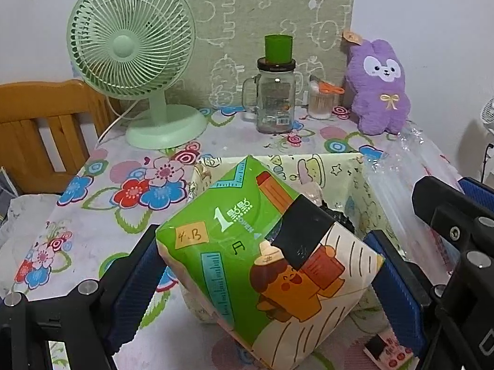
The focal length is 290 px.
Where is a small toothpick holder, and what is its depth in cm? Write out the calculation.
Pixel: (320, 101)
Opposite edges: (308, 95), (336, 106)
Size in pixels = sqrt((336 - 308)^2 + (106 - 95)^2) = 30 px
Physical size ≈ 6.6 cm
Distance = focal length * physical size / size in pixels = 290 * 6.6 / 30 = 63.8 cm
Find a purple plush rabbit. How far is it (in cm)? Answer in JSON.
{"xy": [379, 87], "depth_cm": 54.9}
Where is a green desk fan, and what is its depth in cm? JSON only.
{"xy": [134, 49], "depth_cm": 37.7}
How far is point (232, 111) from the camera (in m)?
0.66
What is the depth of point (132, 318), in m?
0.07
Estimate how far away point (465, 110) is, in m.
0.72
